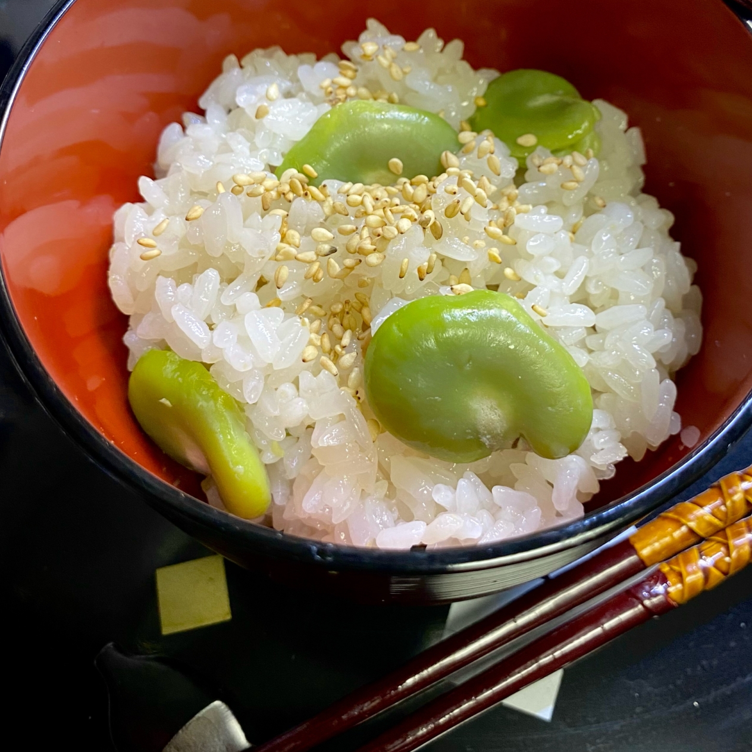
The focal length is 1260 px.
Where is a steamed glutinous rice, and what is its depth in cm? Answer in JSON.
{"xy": [404, 253], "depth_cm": 16.1}
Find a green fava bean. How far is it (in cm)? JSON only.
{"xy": [473, 379], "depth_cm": 14.5}
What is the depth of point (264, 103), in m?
0.177
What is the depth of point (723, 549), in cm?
15.0
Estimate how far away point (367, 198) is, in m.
0.164
